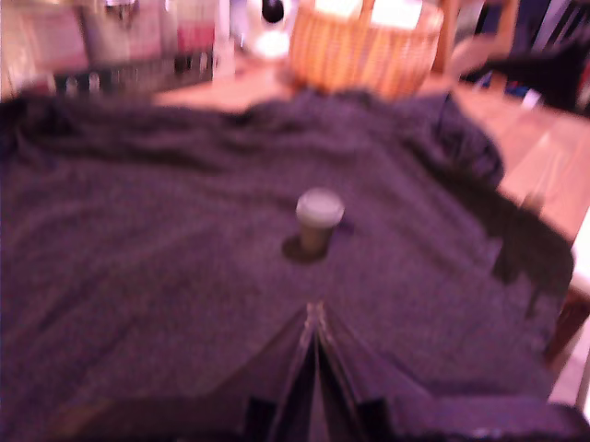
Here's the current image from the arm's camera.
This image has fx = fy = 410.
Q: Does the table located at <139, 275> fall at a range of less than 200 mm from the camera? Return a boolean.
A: False
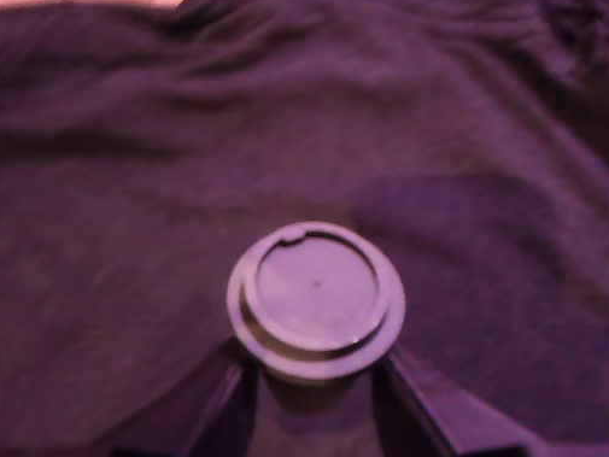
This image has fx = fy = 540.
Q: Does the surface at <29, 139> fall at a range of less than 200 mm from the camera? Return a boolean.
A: False
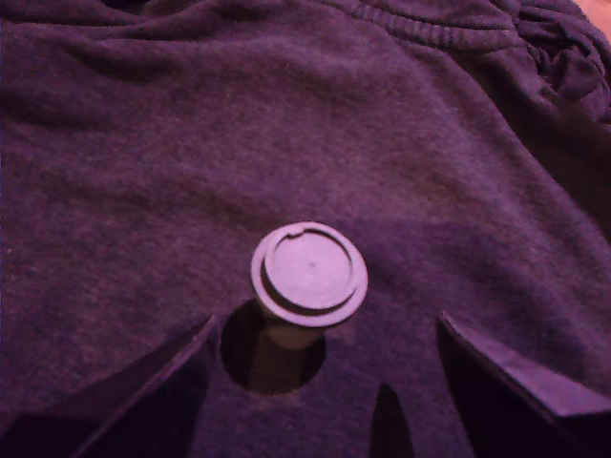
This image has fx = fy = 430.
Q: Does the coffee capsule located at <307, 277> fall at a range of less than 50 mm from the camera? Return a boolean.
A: False
